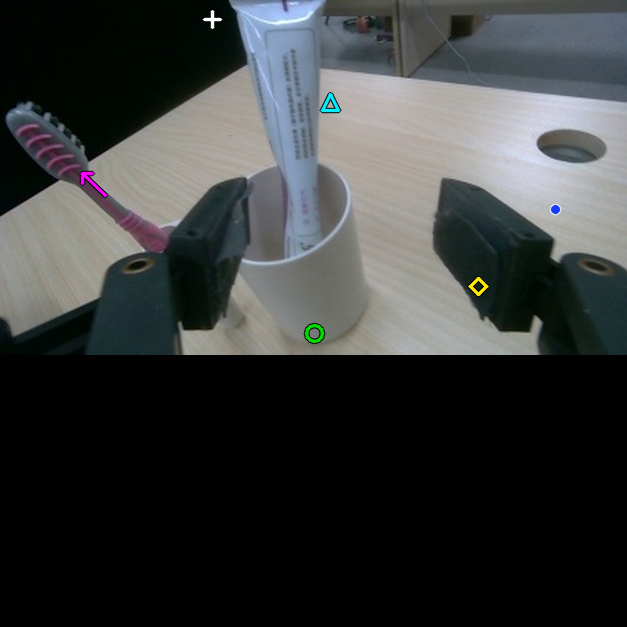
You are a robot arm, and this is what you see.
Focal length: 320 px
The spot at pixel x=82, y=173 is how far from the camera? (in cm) It's 12.6 centimetres away.
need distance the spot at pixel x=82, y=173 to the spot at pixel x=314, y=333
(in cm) It comes to 15.7 centimetres.
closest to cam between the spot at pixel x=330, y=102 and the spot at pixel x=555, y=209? Pretty sure it's the spot at pixel x=555, y=209.
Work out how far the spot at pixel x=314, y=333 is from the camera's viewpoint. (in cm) Approximately 20.3 centimetres.
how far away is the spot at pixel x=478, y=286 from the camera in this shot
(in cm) I'd estimate 7.8 centimetres.
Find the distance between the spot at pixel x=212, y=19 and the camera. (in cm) Its depth is about 62.2 centimetres.
